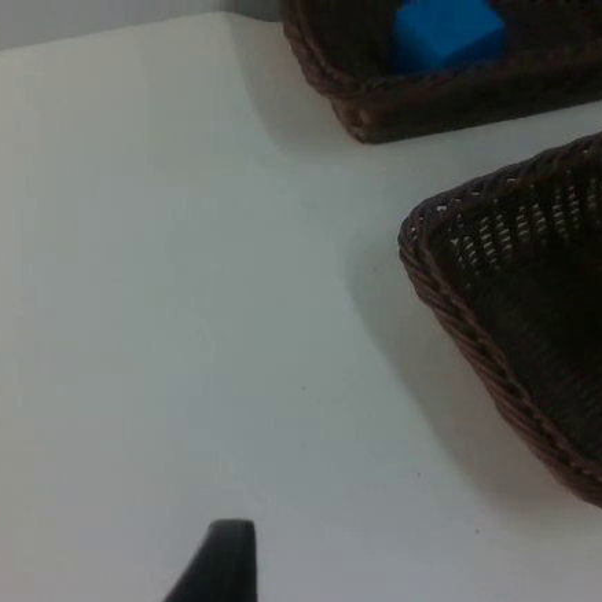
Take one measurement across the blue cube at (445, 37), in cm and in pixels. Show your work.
True size ≈ 7.0 cm
Edges: (392, 37), (505, 37)
Apparent size = 505 − 392 = 113 px
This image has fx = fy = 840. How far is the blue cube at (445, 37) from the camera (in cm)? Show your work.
Depth = focal length × true size / apparent size = 840 × 7.0 / 113 = 52.0 cm
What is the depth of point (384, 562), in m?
0.417
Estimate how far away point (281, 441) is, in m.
0.452
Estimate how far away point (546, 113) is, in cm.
57.7
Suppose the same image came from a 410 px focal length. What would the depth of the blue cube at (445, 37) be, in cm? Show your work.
Depth = focal length × true size / apparent size = 410 × 7.0 / 113 = 25.4 cm
